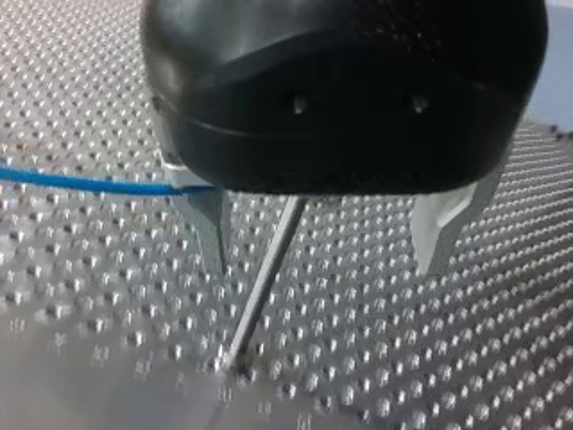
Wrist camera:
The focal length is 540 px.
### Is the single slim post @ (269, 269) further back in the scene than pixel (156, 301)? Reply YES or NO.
NO

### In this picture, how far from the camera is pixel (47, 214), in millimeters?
314 mm

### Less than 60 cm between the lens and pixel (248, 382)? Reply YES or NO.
YES

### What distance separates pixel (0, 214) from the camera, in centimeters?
30.2 cm

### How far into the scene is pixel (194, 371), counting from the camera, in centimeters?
26.2 cm

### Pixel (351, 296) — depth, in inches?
13.8 in

